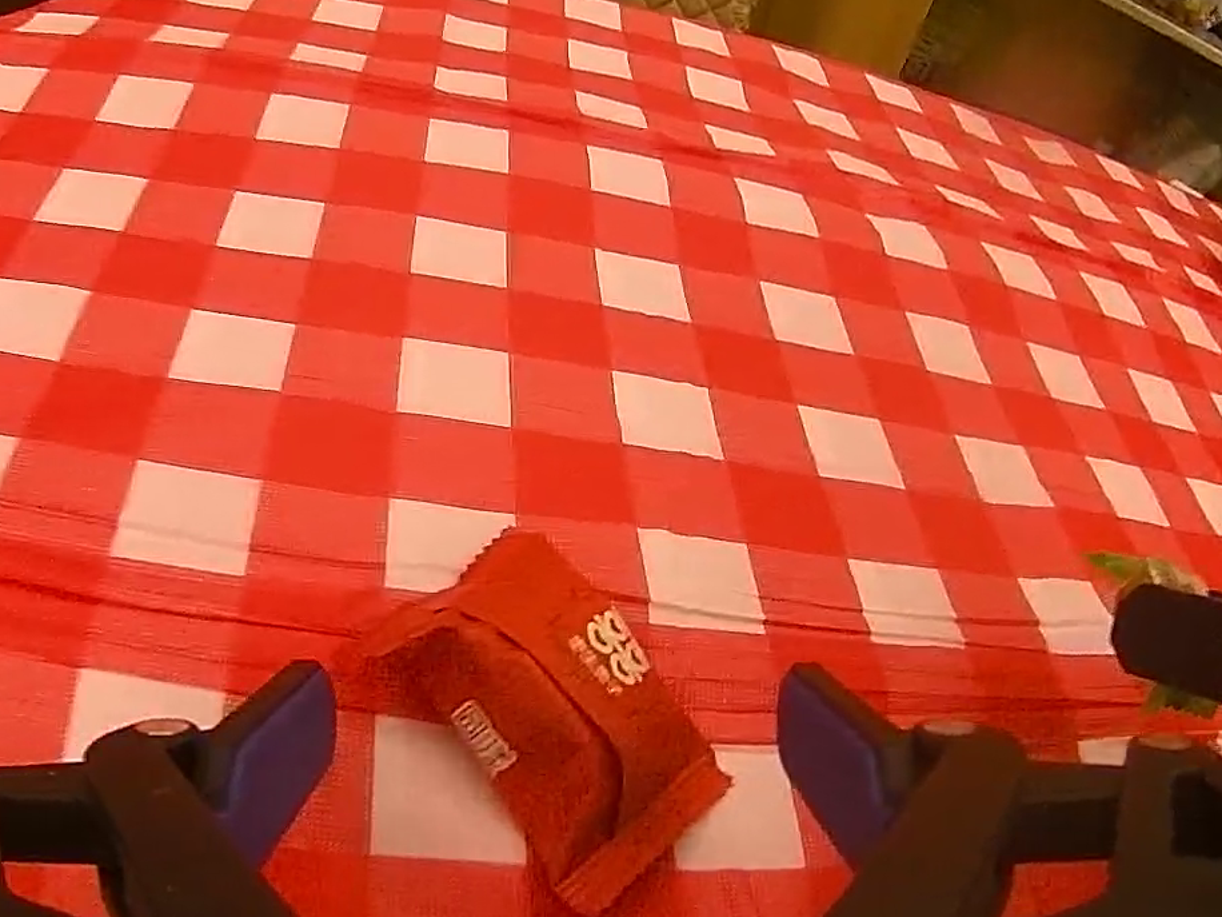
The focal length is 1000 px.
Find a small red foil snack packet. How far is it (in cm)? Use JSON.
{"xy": [548, 729], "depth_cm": 16.1}
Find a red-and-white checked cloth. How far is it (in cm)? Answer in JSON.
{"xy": [454, 234], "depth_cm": 28.7}
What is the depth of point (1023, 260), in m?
0.38
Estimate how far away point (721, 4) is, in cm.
100.2
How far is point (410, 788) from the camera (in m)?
0.17
